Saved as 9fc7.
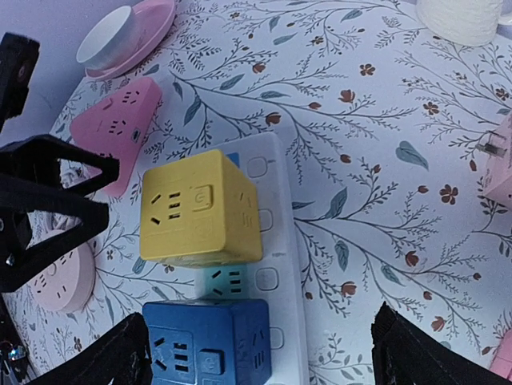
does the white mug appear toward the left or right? right
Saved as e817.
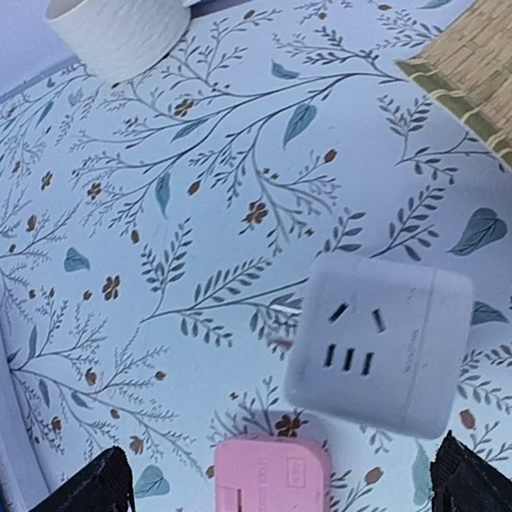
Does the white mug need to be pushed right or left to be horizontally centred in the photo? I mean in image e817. right
